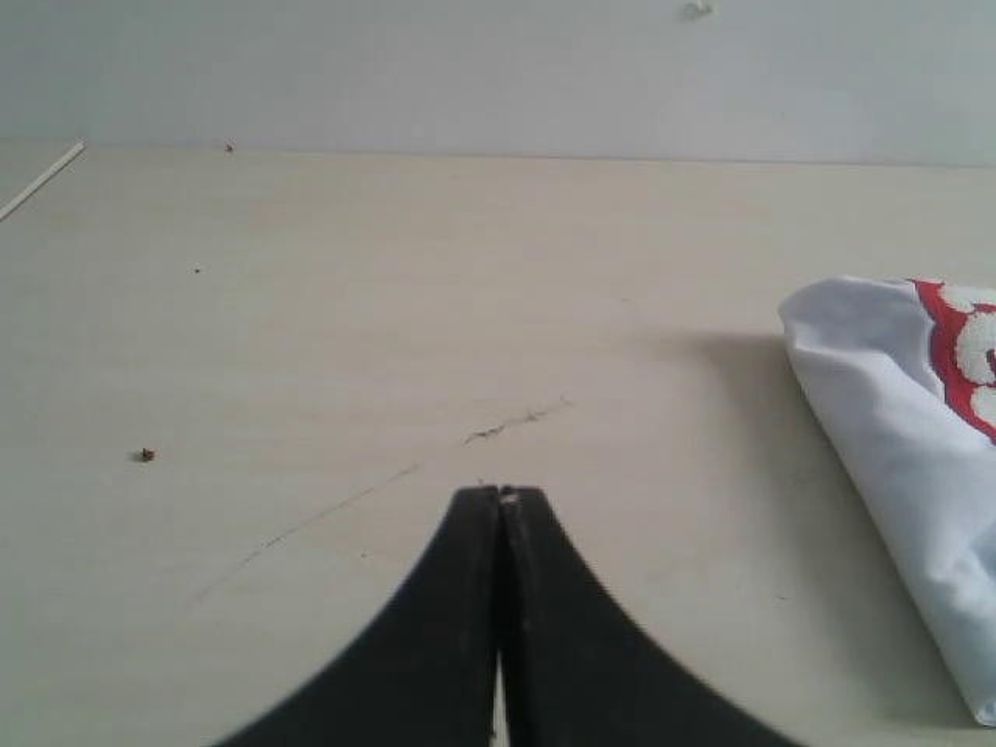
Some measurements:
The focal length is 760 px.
Input: What lateral offset do the fingertips have to make up to be aligned with the logo? A rough figure will do. Reply in plain English.
Output: With respect to the gripper tips, the lateral displacement of the logo is 24 cm right.
Input: What's the camera depth reading for the logo? A rough figure will do. Reply in plain English.
Output: The depth of the logo is 39 cm.
